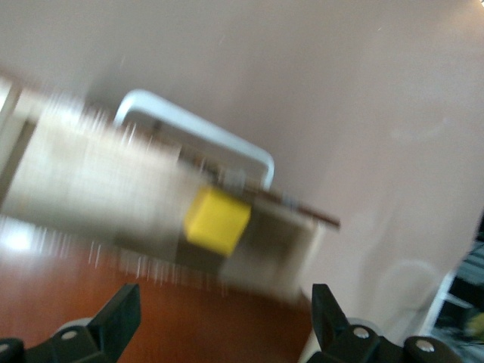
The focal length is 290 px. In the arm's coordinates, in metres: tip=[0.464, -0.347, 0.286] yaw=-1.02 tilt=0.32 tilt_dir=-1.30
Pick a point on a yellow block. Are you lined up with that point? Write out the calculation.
Yellow block: pixel (218, 221)
Spot straight below the gripper: (192, 226)
Offset right in the picture ~ 0.025 m
Offset up in the picture ~ 0.003 m
Picture right, in the arm's axes = (cos(yaw), sin(yaw)) = (cos(-1.02), sin(-1.02)) = (0.523, -0.852)
Picture up, in the arm's axes = (-sin(yaw), cos(yaw)) = (0.852, 0.523)
Move = offset right * picture right + offset up * picture up = 0.025 * (0.523, -0.852) + 0.003 * (0.852, 0.523) = (0.016, -0.020) m
Goal = tip + move = (0.464, -0.347) + (0.016, -0.020) = (0.480, -0.367) m
Distance to move = sqrt(0.016**2 + (-0.020)**2) = 0.026 m
Lined up (within 0.02 m)? 0.026 >= 0.02, so no
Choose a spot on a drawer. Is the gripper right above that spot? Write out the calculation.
Drawer: pixel (84, 182)
Spot straight below the gripper: (192, 226)
Offset right in the picture ~ -0.095 m
Offset up in the picture ~ 0.049 m
Picture right, in the arm's axes = (cos(yaw), sin(yaw)) = (cos(-1.02), sin(-1.02)) = (0.523, -0.852)
Picture up, in the arm's axes = (-sin(yaw), cos(yaw)) = (0.852, 0.523)
Move = offset right * picture right + offset up * picture up = -0.095 * (0.523, -0.852) + 0.049 * (0.852, 0.523) = (-0.008, 0.107) m
Goal = tip + move = (0.464, -0.347) + (-0.008, 0.107) = (0.456, -0.240) m
Distance to move = sqrt((-0.008)**2 + 0.107**2) = 0.107 m
Lined up (within 0.02 m)? 0.107 >= 0.02, so no
